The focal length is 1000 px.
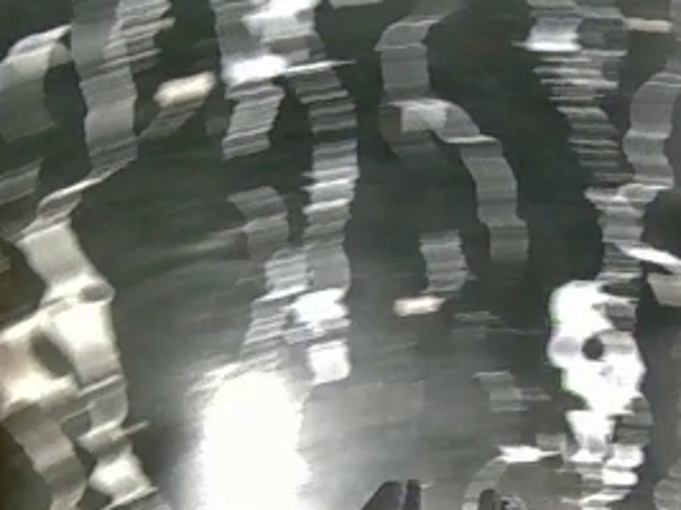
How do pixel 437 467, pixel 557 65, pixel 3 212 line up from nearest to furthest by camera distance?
1. pixel 3 212
2. pixel 437 467
3. pixel 557 65

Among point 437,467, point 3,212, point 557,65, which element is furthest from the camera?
point 557,65

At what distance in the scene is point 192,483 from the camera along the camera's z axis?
27.9 cm

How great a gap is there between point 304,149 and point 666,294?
0.130m

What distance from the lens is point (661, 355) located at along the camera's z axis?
324 mm

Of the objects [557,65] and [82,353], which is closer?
[82,353]

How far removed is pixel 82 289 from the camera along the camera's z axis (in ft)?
0.909

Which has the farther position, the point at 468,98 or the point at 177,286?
the point at 468,98

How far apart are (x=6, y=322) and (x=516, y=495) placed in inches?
6.17

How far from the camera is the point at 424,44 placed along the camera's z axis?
1.022 ft

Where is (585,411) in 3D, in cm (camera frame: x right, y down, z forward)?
(7.9, 5.1, 31.4)

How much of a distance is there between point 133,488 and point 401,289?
0.096 metres

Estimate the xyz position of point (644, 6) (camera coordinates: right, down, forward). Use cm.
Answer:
(10.1, -8.3, 33.5)

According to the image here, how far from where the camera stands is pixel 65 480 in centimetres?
27.0

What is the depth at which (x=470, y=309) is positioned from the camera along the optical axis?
1.006 feet

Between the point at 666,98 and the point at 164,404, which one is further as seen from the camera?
the point at 666,98

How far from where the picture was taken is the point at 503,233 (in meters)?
0.312

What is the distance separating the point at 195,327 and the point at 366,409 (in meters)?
0.055

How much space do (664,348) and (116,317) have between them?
175 mm

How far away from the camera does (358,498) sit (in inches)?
11.44

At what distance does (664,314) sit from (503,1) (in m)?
0.114

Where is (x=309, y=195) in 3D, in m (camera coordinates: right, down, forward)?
(-0.008, -0.017, 0.297)

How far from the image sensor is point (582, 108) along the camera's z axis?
32.4 centimetres
